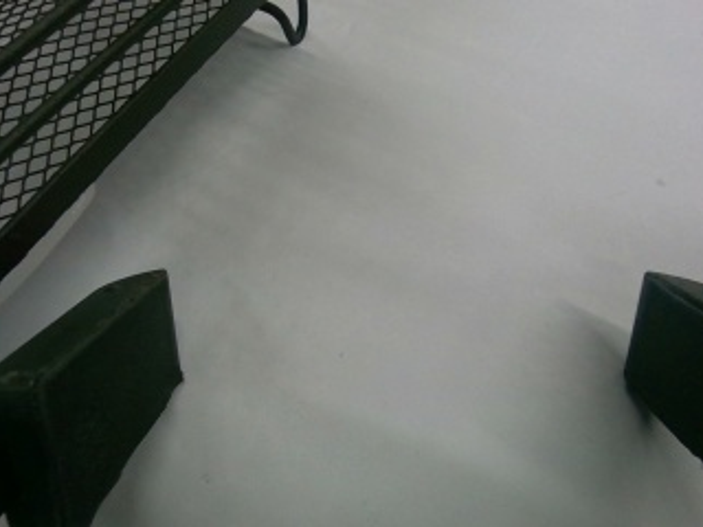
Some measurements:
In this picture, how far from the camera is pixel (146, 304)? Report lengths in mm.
Roughly 75mm.
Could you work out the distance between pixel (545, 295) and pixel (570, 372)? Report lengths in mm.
The distance is about 17mm.
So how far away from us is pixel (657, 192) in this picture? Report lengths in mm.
Close to 116mm.
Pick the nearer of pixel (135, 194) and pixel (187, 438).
Pixel (187, 438) is nearer.
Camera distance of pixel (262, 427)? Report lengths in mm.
I'd estimate 93mm.
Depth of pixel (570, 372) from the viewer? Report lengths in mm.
Approximately 97mm.
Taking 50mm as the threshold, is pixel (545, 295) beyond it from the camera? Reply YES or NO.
YES
